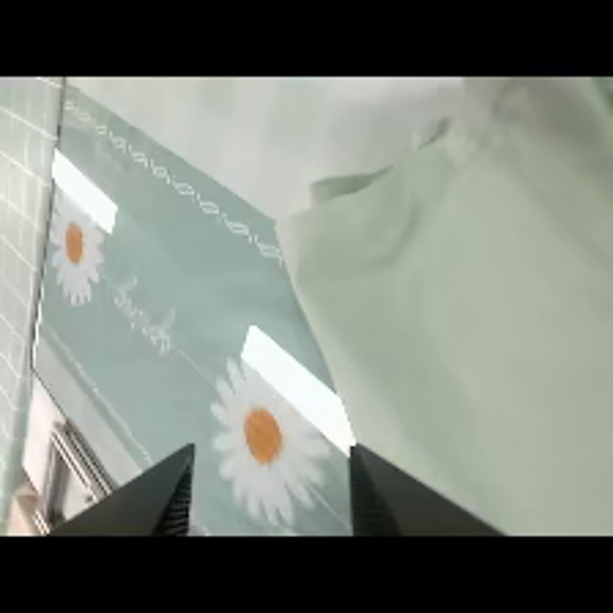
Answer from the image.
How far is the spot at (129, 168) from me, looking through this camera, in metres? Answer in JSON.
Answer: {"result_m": 0.509}
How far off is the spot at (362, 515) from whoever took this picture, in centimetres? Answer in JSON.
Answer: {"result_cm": 17.8}
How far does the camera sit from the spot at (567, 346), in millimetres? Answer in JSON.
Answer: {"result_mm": 252}
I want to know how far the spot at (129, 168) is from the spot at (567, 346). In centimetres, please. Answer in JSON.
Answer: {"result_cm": 37.4}
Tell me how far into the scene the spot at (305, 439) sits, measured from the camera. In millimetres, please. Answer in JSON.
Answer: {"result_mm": 386}
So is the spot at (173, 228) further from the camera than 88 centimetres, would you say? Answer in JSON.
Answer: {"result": false}
